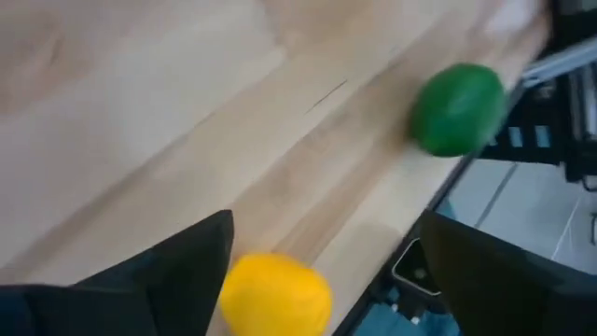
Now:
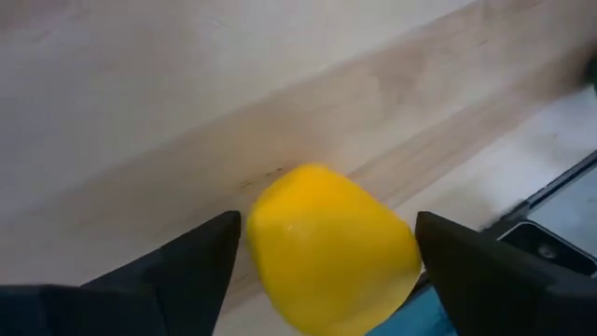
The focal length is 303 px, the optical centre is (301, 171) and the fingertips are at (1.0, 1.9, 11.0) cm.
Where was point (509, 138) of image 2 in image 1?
[382, 184]
